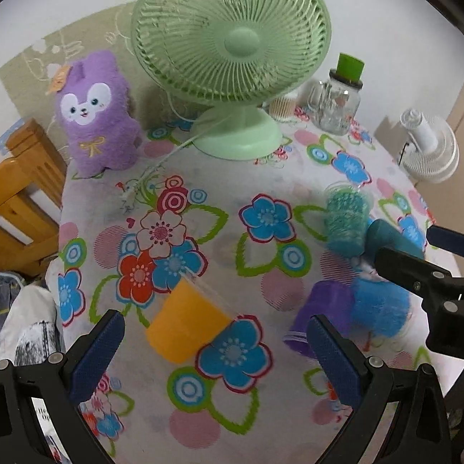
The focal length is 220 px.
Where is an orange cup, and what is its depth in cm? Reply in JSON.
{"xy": [188, 323], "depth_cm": 19.0}
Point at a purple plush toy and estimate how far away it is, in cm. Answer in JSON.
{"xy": [97, 114], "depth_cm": 25.4}
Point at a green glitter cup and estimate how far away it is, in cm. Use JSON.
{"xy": [347, 217], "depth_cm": 23.1}
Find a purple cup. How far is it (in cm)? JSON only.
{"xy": [329, 300], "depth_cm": 19.3}
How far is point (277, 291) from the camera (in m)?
0.25
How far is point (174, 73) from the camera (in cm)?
18.1
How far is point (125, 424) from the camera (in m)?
0.19
